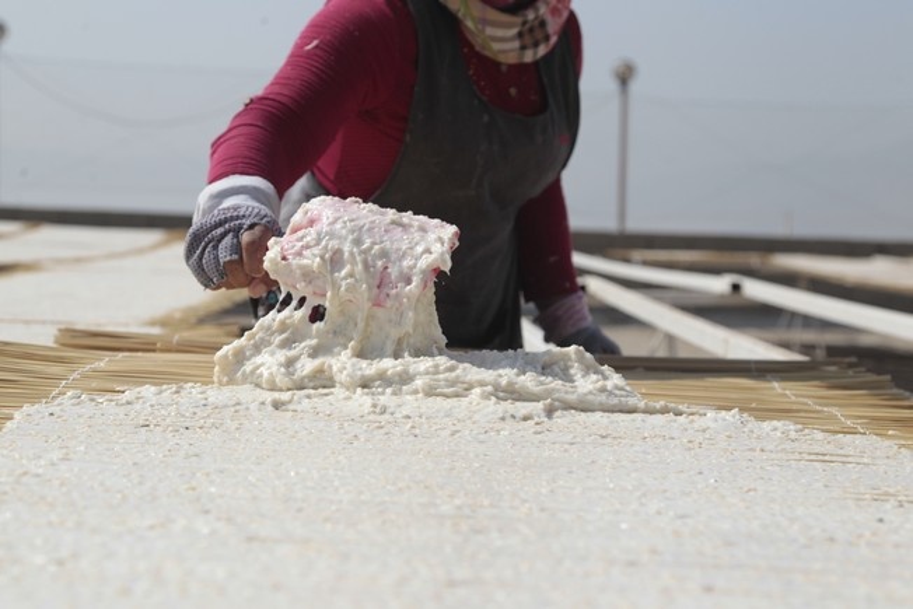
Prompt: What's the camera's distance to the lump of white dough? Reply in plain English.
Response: The depth is 1.98 m.

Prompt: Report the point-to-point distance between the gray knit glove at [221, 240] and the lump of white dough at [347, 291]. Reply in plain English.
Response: Around 0.19 m.

